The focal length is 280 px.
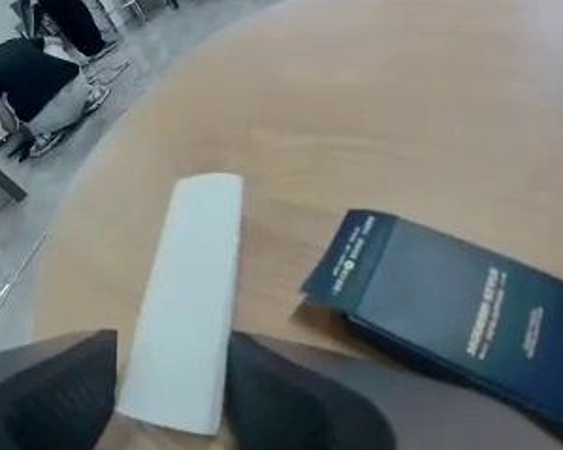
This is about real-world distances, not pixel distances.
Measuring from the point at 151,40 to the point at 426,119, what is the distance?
2362 mm

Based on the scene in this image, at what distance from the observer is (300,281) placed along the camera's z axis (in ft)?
0.414

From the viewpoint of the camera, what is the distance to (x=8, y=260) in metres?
0.761

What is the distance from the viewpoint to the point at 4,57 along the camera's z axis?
0.780 m

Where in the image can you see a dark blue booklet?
(513, 332)

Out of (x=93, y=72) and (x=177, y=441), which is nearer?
(x=177, y=441)

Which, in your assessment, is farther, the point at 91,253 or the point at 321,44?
the point at 321,44

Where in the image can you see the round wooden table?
(466, 87)

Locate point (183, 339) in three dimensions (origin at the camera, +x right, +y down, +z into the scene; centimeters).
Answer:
(-3.3, 4.3, 9.8)

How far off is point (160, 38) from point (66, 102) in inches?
41.42

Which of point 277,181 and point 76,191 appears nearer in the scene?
point 277,181

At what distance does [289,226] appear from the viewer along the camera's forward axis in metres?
0.141

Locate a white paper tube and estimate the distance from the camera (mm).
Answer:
[191,298], 103 mm

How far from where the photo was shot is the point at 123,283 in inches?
5.46

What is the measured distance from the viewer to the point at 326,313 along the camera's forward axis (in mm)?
118

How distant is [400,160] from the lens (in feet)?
0.489

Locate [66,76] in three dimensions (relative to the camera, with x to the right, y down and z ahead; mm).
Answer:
(-1003, -746, 1002)

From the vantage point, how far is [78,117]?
1.208 m

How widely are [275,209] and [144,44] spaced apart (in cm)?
236.0

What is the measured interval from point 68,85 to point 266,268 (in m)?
1.517
